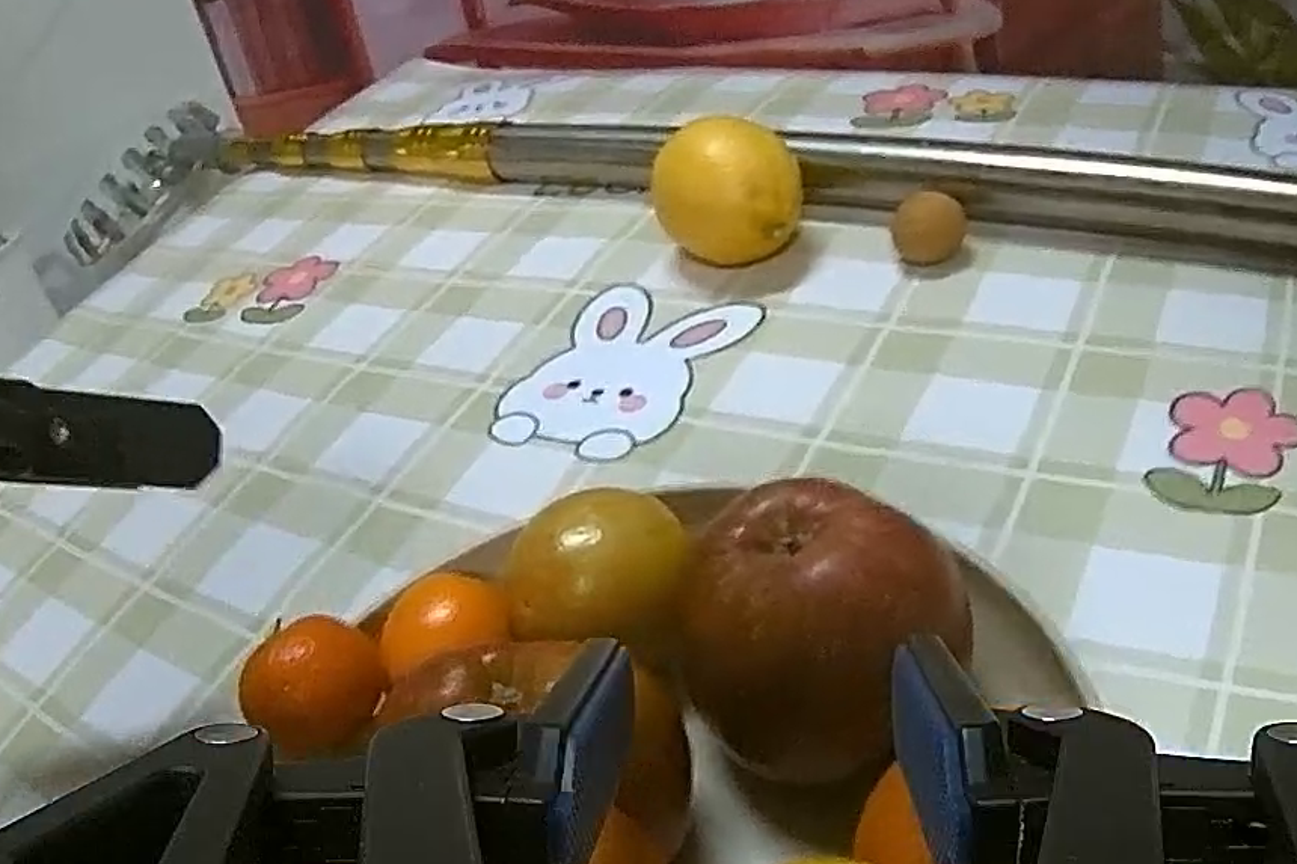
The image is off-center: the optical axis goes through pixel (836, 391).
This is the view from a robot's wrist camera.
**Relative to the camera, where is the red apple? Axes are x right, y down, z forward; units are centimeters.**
(1.0, 4.1, 21.1)

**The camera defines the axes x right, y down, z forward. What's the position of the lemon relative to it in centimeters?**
(-1.4, -7.6, 40.1)

